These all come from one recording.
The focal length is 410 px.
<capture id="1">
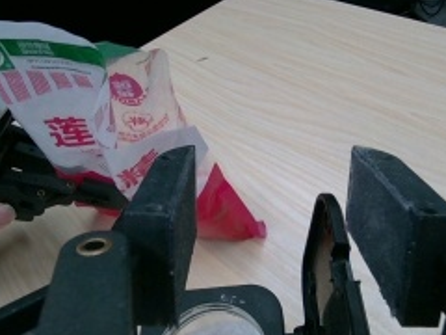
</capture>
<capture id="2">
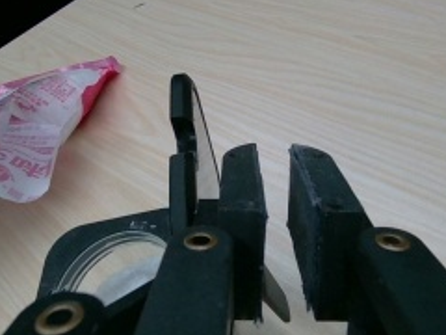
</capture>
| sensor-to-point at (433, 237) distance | 24.0 cm |
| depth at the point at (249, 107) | 34.4 cm |
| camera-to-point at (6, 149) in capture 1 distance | 29.0 cm |
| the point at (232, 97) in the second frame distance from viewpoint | 35.6 cm |
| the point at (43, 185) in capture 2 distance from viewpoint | 28.8 cm |
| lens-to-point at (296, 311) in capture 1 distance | 28.4 cm |
